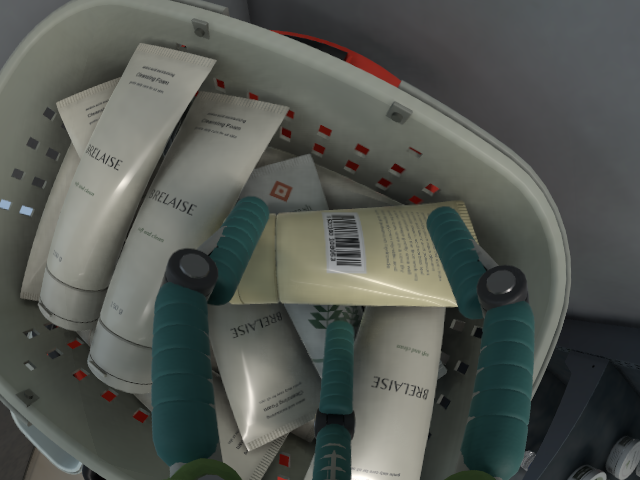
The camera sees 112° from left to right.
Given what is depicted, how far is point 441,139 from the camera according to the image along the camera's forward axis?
0.15 meters

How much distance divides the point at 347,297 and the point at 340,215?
40 millimetres

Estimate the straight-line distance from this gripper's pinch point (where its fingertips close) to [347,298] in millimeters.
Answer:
25

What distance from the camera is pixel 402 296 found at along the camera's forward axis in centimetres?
15.0

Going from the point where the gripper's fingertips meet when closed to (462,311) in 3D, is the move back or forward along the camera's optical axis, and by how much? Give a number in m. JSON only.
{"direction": "back", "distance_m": 0.045}

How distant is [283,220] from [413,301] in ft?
0.24

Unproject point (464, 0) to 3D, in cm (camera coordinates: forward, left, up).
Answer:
(21.9, -13.0, 21.6)

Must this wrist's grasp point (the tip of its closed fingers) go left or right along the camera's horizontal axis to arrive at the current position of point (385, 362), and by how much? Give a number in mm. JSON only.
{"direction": "right", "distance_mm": 23}

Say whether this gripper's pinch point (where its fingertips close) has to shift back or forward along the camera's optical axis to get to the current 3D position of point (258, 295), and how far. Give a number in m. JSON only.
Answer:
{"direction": "forward", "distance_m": 0.018}

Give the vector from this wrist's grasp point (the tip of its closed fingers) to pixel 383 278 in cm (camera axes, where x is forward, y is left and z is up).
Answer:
(1.8, -1.9, -0.5)

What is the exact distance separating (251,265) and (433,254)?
3.49 inches

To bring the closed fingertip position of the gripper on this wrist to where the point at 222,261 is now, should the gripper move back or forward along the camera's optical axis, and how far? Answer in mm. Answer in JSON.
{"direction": "back", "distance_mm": 41}

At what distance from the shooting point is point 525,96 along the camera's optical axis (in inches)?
10.56

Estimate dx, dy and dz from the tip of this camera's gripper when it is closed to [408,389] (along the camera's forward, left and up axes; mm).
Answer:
(20, -35, -63)

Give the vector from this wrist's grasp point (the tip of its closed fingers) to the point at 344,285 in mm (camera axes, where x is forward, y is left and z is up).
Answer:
(17, -1, -8)

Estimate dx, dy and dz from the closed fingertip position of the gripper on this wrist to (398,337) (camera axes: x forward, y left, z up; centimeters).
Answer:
(2.9, -3.0, -3.7)

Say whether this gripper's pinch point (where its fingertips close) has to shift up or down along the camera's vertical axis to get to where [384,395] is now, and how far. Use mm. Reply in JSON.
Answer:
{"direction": "down", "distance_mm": 64}

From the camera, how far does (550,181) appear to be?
34.3 cm

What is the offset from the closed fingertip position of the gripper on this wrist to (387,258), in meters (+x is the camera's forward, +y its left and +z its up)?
(0.020, -0.021, 0.004)

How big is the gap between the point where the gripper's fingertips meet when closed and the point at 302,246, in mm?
25
